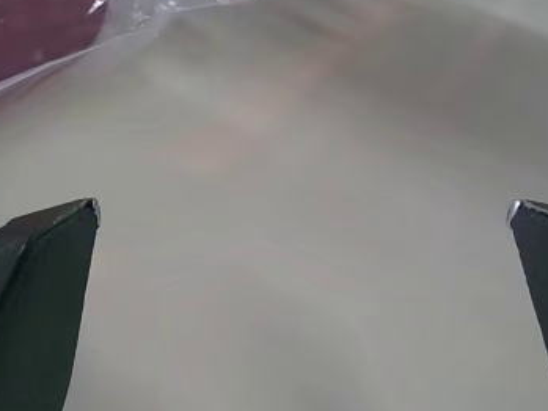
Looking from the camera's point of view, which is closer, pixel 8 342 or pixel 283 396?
pixel 8 342

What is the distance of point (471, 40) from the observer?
0.818 feet

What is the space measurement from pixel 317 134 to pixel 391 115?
0.029 m

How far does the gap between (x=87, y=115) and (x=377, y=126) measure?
96 mm

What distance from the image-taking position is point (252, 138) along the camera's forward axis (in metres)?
0.198

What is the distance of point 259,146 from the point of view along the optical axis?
19.7cm

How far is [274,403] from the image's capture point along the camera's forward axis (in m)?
0.142

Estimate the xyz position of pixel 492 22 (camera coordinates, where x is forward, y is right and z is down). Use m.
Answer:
(0.259, 0.091, -0.077)

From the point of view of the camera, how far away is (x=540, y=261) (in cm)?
9.5

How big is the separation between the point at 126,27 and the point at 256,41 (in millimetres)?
48

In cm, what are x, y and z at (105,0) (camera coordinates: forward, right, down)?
(21.1, -5.9, -7.2)

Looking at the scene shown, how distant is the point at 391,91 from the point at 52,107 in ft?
0.383

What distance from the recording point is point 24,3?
0.604 ft

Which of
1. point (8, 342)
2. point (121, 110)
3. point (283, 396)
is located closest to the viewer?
point (8, 342)

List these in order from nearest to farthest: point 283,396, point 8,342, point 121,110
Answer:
point 8,342
point 283,396
point 121,110

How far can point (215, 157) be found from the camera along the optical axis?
191 millimetres

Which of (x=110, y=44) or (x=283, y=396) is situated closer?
(x=283, y=396)

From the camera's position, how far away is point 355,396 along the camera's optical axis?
146 mm

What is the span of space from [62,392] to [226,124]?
12.9 centimetres

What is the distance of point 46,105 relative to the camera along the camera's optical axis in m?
0.194

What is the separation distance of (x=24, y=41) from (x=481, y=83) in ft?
0.530

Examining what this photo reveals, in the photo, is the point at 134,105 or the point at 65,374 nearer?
the point at 65,374

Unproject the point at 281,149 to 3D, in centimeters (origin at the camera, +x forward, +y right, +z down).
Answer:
(19.7, 0.2, -1.8)
